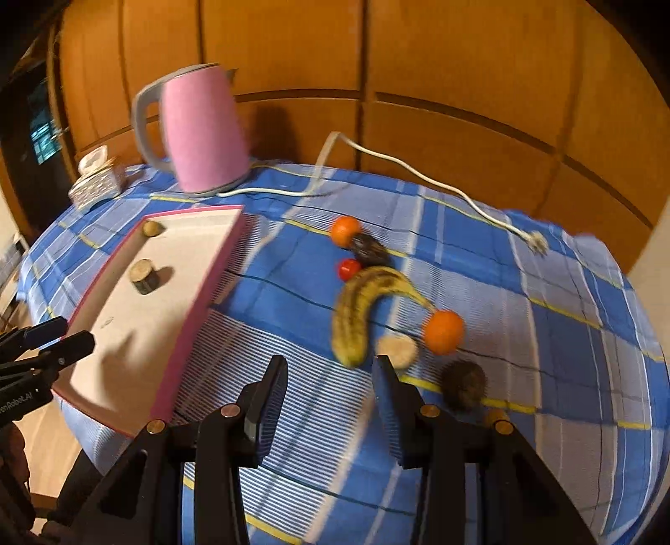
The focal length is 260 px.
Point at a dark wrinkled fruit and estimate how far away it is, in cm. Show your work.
Position in the image: (368, 250)
Edge pixels: (354, 235), (382, 265)
Apparent span = √((382 - 354)² + (265 - 235)²) = 41 px
Physical span ≈ 4.6 cm
Depth = focal length × physical span / apparent span = 260 × 4.6 / 41 = 29.2 cm
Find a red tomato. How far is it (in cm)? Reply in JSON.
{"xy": [347, 267], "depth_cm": 26.4}
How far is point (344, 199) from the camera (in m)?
0.39
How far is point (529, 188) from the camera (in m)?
0.36
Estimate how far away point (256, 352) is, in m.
0.22
